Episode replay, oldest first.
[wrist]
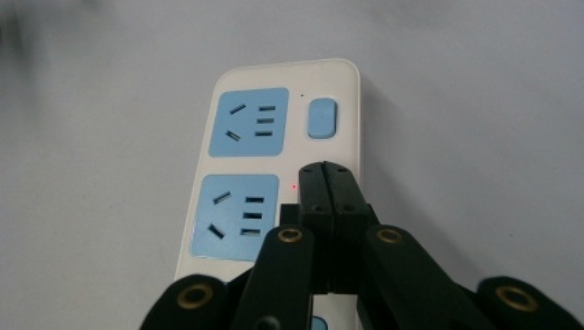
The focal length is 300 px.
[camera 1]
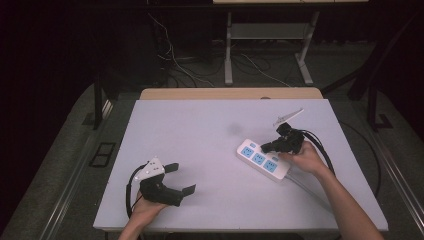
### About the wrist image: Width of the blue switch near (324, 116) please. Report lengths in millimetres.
11

